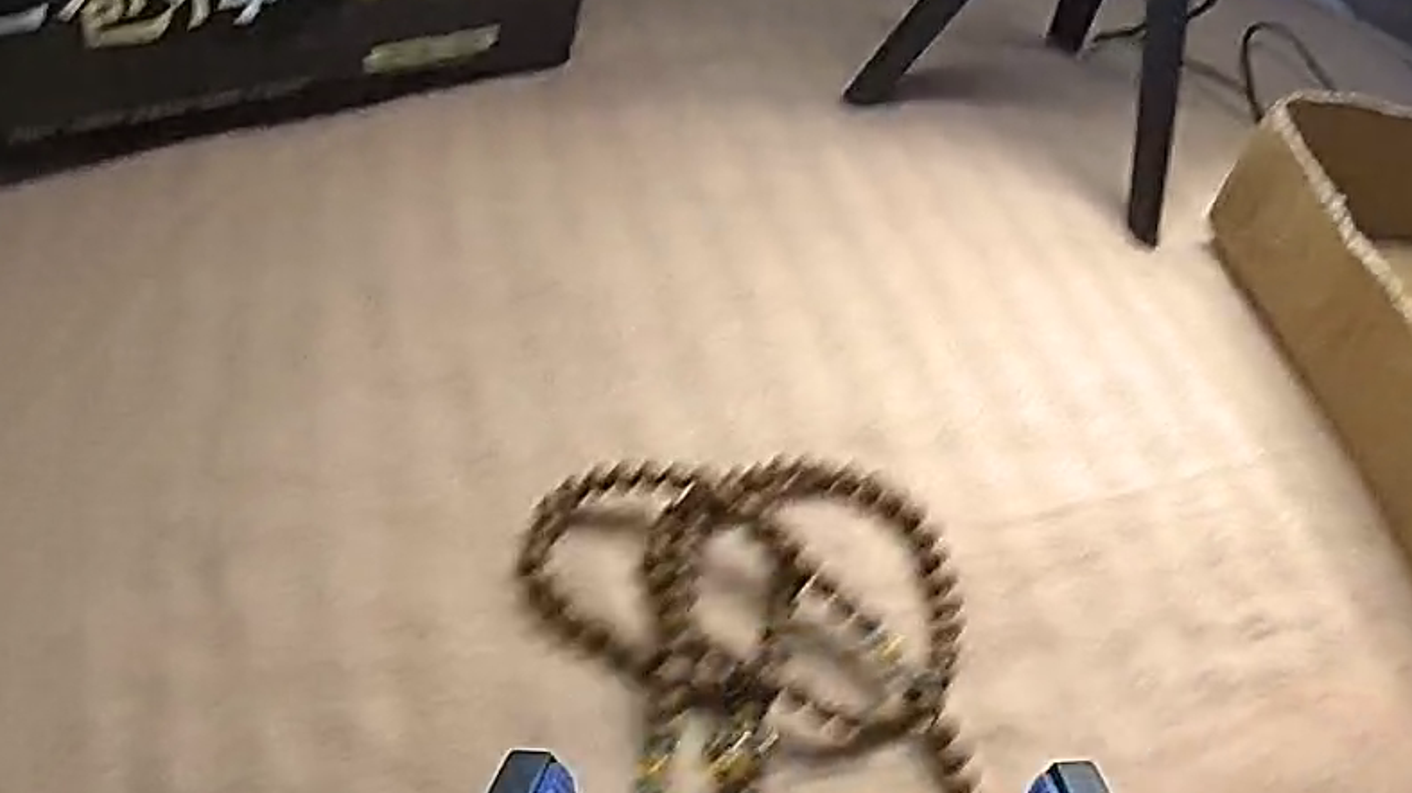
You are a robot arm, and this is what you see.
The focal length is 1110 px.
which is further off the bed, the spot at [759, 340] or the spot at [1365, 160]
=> the spot at [1365, 160]
